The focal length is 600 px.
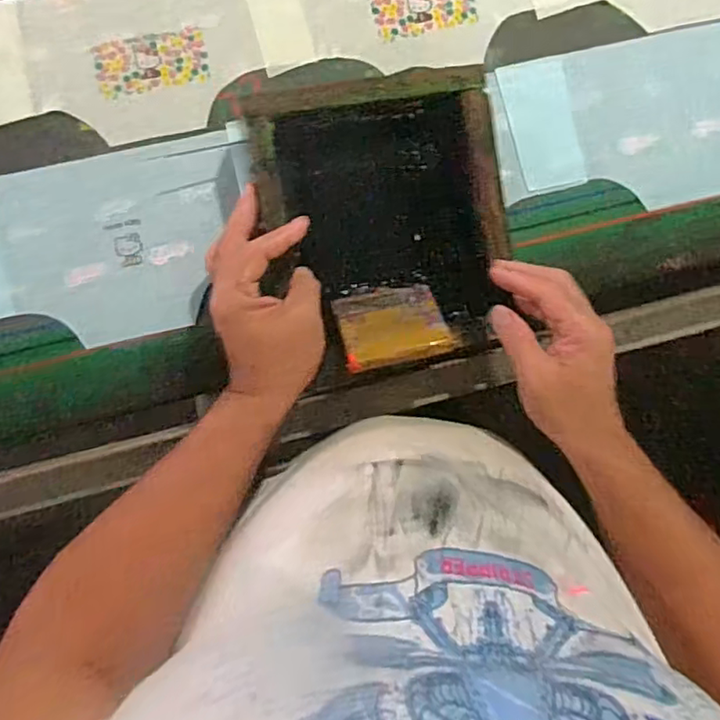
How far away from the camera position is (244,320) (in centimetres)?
44.6

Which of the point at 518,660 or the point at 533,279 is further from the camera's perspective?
the point at 533,279

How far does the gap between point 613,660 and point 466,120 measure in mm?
396

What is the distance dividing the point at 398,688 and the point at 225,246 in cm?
33.0

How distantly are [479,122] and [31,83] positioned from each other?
405 millimetres

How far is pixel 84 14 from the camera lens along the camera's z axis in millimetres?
514

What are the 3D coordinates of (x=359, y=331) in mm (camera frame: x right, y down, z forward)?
(0, -28, 504)

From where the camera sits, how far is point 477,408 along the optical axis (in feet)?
1.919

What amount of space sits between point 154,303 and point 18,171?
171 mm

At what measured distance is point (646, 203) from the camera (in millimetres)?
568

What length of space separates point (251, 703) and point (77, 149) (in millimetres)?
459

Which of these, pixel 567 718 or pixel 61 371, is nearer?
pixel 567 718

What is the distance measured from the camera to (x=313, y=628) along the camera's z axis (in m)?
0.339

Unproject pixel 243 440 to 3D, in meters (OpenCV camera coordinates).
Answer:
(-0.085, 0.054, 0.457)

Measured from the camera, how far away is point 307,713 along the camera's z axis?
0.941 ft

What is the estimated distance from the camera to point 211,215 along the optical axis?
53.8 centimetres

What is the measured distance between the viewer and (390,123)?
500 millimetres

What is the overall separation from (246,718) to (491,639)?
0.430ft

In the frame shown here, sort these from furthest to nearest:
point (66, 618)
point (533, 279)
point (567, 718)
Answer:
point (533, 279), point (66, 618), point (567, 718)

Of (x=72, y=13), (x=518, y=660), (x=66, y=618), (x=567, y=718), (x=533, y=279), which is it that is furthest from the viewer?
(x=72, y=13)

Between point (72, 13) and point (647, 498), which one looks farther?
point (72, 13)

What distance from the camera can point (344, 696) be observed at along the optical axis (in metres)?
0.294

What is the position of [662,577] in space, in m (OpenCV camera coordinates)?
(0.210, 0.145, 0.447)
